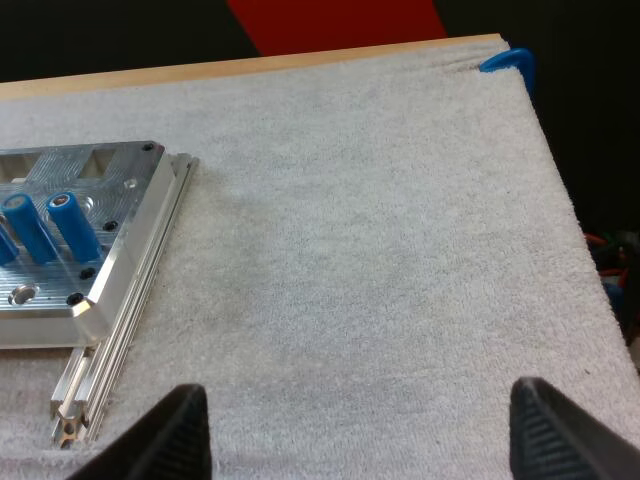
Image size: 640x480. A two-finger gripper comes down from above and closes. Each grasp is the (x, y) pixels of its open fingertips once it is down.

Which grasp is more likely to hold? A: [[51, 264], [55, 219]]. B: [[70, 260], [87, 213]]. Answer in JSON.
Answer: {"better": "B", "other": "blocked"}

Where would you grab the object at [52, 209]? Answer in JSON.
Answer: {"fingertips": [[67, 260], [88, 213]]}

